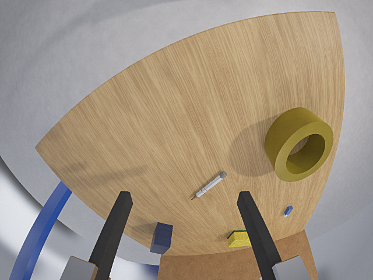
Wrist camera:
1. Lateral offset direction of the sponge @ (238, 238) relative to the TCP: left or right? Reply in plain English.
In the photo, the sponge @ (238, 238) is found to the right of the gripper.
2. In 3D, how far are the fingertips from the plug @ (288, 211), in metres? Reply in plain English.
The gap between the jaw tips and the plug @ (288, 211) is about 0.373m.
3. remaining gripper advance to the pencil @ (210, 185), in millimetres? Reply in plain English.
The approach depth from the fingertips to the pencil @ (210, 185) is about 116mm.
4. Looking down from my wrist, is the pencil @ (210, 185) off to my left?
no
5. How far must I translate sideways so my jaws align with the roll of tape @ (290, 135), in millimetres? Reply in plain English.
With respect to the gripper tips, the lateral displacement of the roll of tape @ (290, 135) is 134mm right.
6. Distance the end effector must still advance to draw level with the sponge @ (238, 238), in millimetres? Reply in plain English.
Moving straight along its axis, the tool tip reaches the level of the sponge @ (238, 238) after 135mm.
